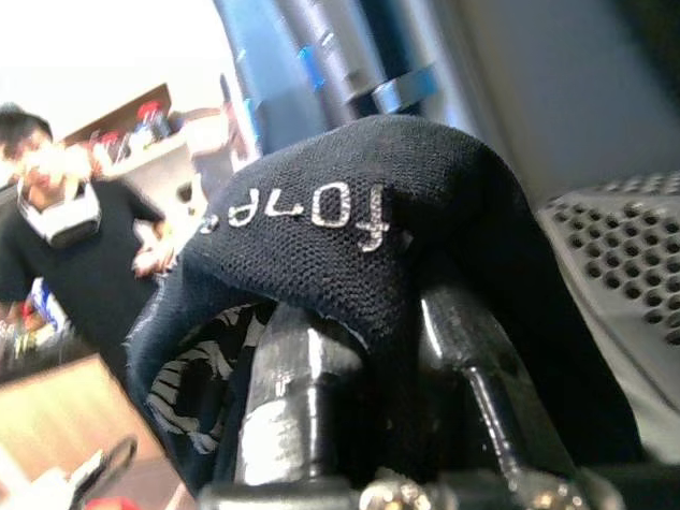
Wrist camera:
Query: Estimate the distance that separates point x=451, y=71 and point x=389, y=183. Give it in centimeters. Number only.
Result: 17.2
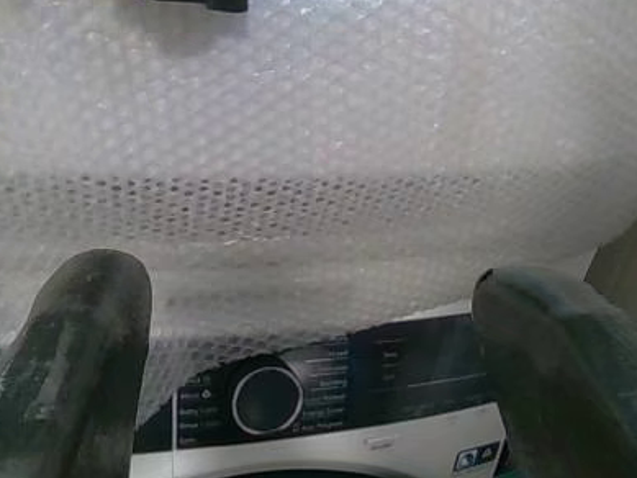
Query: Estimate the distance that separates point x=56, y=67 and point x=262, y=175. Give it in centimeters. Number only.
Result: 11.4
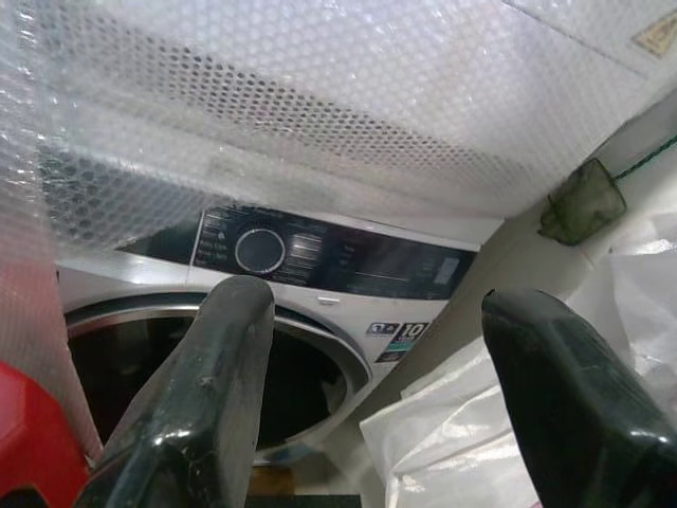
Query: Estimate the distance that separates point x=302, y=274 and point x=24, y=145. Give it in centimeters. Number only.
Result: 27.8
